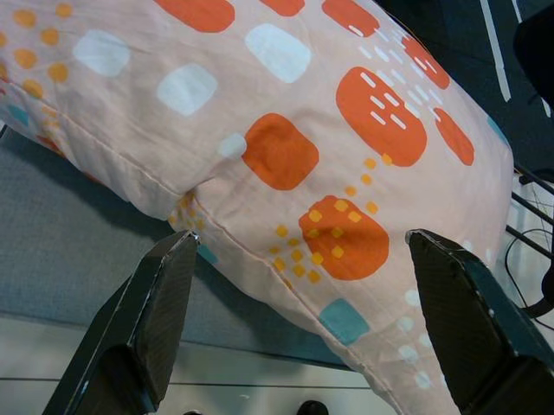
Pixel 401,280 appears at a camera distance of 28.8 cm.
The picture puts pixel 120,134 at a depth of 27.6 cm.
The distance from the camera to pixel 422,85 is 35.0 cm.
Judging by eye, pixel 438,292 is 9.3 cm from the camera.
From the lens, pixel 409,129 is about 31.9 cm away.
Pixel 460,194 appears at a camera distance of 32.1 cm.
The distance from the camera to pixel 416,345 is 29.1 cm.
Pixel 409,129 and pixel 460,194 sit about 7.5 cm from each other.
